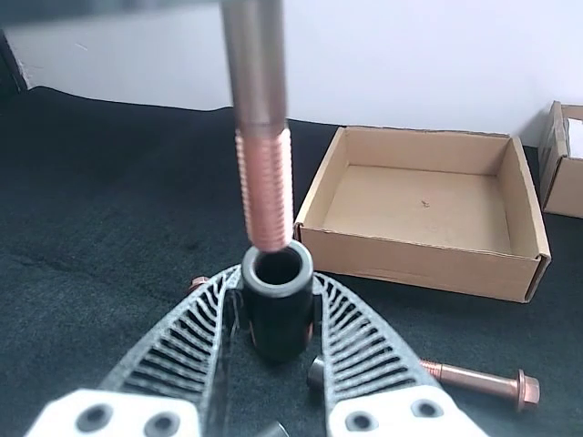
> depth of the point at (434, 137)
Maybe 373 millimetres.
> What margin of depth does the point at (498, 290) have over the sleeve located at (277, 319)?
The point at (498, 290) sits 149 millimetres further back.
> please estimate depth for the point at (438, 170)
387 millimetres, roughly.
